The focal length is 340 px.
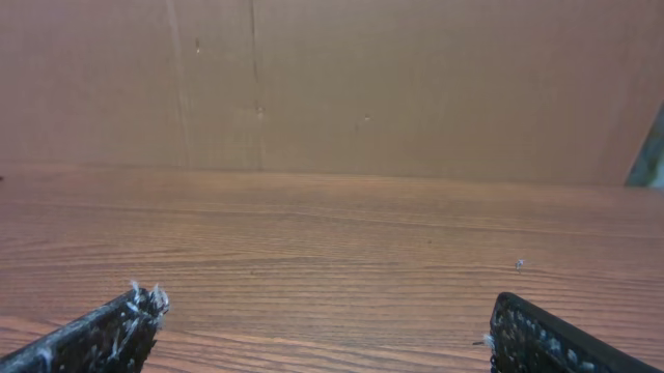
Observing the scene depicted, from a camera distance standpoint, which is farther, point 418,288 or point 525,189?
point 525,189

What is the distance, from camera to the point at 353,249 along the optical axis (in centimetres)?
42.6

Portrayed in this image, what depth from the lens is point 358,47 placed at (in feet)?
1.797

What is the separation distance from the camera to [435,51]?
53.9 centimetres

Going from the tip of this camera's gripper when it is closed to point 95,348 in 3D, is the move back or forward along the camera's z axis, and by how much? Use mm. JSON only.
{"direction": "back", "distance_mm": 28}

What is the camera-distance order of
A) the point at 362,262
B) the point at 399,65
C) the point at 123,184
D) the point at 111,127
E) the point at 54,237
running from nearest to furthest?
the point at 362,262
the point at 54,237
the point at 399,65
the point at 123,184
the point at 111,127

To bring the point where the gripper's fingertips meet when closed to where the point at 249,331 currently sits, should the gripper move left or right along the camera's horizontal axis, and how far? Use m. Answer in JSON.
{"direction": "left", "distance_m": 0.074}

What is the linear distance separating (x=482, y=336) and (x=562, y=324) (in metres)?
0.275

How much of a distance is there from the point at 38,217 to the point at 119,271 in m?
0.220

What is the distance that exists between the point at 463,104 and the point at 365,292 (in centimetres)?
38.0

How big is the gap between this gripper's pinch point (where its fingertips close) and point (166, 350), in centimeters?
26.5

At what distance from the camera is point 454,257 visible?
412 millimetres

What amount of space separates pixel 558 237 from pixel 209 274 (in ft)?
1.485

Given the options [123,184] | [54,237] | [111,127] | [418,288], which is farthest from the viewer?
[111,127]

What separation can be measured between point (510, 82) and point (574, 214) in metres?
0.230

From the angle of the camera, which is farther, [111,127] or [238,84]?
[111,127]

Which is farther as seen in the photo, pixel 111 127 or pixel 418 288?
pixel 111 127

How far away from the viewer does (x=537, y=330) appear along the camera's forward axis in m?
0.074

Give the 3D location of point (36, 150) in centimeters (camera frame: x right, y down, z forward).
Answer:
(-59.6, -7.0, 68.0)

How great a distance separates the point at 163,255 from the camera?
412mm

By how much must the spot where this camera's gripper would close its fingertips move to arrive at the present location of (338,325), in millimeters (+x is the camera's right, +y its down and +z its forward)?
(9, 98, 222)

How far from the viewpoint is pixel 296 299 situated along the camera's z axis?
13.67 inches

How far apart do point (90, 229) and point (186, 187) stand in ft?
0.523

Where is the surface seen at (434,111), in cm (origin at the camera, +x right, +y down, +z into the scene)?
(18.1, -12.7, 57.9)

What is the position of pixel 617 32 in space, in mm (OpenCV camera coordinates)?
(436, -230, 504)

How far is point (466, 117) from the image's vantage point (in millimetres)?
578

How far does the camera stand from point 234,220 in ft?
1.598
